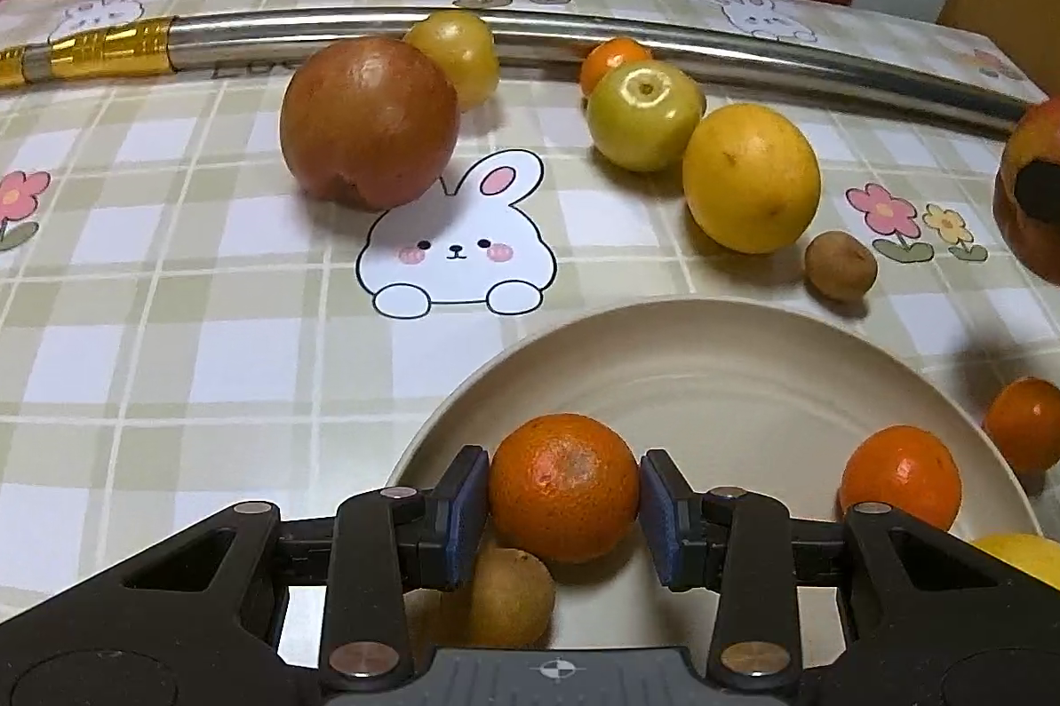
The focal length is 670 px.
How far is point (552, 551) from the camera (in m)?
0.14
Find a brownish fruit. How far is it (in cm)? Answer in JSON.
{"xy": [511, 594], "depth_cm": 13.3}
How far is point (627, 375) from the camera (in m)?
0.19
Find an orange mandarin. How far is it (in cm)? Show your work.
Position in the image: (564, 479)
Edges: (564, 414), (564, 564)
Size in pixels = 564 − 414 = 150 px
True size ≈ 3.5 cm
Depth = focal length × true size ÷ size in pixels = 670 × 3.5 ÷ 150 = 15.6 cm
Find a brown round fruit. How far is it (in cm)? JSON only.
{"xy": [369, 132], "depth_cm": 20.8}
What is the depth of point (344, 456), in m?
0.18
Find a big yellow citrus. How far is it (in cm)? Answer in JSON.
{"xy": [751, 177], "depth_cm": 22.1}
